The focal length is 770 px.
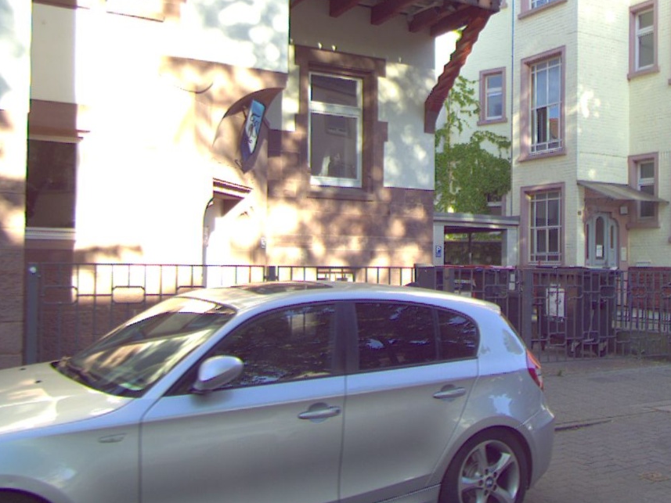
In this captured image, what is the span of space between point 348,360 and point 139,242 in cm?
454

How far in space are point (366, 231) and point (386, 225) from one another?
0.39m

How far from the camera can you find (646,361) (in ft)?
33.0

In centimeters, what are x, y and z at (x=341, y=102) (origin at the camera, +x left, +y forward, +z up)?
(-11, 1251, 233)

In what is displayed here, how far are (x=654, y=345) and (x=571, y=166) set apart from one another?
9.81 meters

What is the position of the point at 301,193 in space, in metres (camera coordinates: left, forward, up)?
(0.52, 11.87, 0.85)

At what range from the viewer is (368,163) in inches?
491

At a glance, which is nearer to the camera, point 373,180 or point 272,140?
point 272,140

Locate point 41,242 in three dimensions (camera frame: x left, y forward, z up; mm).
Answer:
(3147, 8400, 97)

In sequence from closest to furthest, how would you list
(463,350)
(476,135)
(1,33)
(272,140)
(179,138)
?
(463,350)
(1,33)
(179,138)
(272,140)
(476,135)

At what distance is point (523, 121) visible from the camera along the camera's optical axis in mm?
21867

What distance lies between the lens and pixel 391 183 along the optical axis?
41.6ft

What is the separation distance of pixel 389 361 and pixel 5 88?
4.24 meters

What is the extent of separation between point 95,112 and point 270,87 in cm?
232

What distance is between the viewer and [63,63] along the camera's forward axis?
845 cm

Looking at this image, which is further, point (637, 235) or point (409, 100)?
point (637, 235)

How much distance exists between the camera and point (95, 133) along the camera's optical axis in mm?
8599

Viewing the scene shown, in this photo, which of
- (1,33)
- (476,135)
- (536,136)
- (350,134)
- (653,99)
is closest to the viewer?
(1,33)

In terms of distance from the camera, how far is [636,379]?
29.5ft

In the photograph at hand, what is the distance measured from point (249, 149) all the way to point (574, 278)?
4.64m

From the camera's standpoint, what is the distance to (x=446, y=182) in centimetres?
2898

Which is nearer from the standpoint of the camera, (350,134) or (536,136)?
(350,134)

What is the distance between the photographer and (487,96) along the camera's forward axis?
96.8ft
